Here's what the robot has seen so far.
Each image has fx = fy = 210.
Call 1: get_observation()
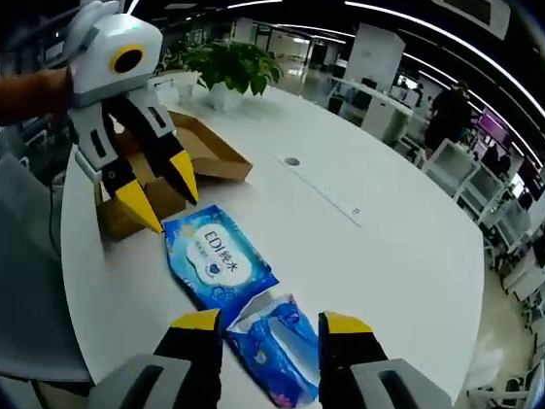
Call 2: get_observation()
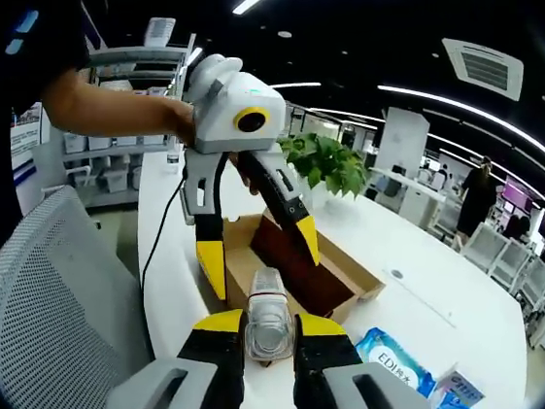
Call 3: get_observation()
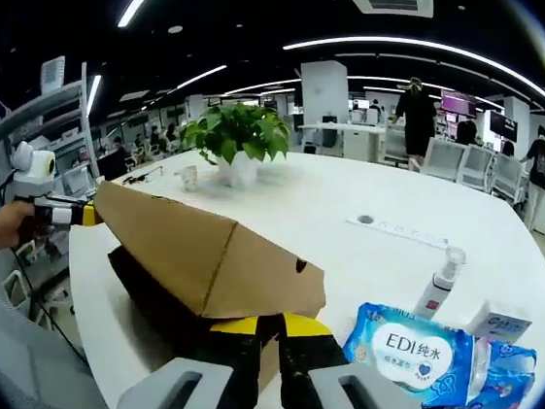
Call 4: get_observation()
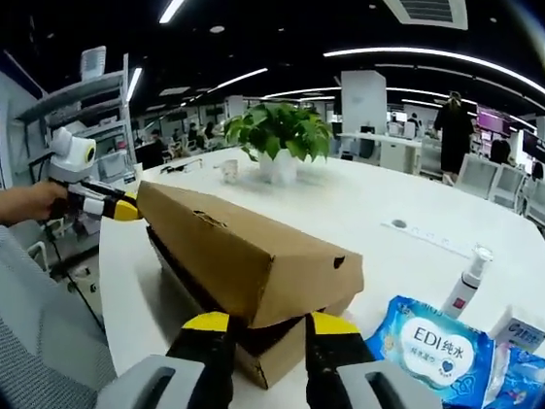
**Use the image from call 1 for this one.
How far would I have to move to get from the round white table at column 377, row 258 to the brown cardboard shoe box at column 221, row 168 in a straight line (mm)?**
346 millimeters

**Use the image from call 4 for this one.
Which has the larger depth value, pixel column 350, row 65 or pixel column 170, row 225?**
Pixel column 350, row 65

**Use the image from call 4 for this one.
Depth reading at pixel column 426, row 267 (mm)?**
281 millimeters

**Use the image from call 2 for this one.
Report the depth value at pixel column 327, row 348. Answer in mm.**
64 millimeters

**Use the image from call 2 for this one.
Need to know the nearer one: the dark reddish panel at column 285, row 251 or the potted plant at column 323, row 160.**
The dark reddish panel

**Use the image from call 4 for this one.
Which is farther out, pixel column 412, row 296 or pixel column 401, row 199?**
Pixel column 401, row 199

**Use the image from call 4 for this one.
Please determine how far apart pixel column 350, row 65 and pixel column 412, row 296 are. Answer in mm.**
5994 millimeters

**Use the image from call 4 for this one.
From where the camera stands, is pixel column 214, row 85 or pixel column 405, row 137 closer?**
Pixel column 405, row 137

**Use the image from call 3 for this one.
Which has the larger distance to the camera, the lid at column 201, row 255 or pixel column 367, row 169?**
Pixel column 367, row 169

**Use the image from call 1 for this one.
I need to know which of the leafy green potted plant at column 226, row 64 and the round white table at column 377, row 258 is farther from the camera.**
The leafy green potted plant

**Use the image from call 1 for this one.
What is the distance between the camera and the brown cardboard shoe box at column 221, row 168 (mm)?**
360 millimeters

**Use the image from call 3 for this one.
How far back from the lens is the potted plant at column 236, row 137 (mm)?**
599 millimeters

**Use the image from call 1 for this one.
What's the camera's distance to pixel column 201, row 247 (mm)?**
281 millimeters

